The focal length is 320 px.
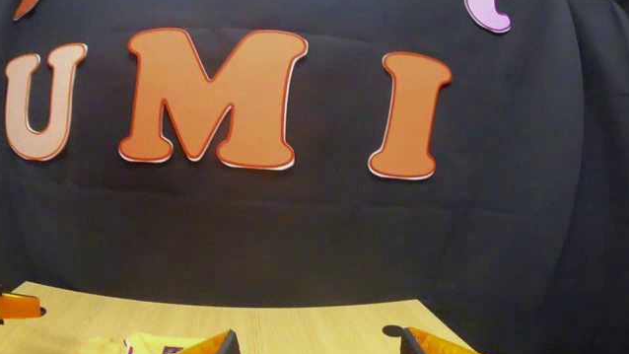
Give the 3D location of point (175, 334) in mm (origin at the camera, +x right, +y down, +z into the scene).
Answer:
(-273, 345, 502)

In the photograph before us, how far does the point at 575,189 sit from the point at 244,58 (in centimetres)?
98.7

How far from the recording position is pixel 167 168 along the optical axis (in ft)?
1.835

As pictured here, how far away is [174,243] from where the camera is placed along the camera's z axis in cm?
59.2

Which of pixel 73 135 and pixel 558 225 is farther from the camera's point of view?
pixel 558 225

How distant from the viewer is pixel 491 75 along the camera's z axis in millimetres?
631

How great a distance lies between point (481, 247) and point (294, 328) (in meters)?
0.514

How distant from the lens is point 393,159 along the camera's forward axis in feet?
2.063

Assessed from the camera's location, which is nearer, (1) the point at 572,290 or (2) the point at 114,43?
(2) the point at 114,43

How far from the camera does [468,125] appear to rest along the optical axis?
0.643m

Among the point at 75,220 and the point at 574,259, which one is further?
the point at 574,259

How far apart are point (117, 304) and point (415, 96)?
0.838 meters

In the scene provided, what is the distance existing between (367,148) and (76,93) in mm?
622

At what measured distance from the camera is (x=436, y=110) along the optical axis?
62.4cm

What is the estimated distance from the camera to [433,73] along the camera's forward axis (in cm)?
60.7

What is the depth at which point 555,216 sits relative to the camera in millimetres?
728

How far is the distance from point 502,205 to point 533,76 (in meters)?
0.402

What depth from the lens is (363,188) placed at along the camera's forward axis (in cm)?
63.1

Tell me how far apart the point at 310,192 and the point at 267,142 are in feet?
0.452

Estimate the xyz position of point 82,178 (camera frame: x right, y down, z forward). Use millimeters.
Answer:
(-484, -7, 532)

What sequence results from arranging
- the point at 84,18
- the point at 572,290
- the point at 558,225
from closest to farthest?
the point at 84,18 < the point at 572,290 < the point at 558,225

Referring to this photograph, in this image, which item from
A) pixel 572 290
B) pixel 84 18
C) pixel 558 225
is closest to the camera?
pixel 84 18

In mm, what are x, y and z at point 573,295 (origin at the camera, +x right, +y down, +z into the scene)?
(739, 357, 609)
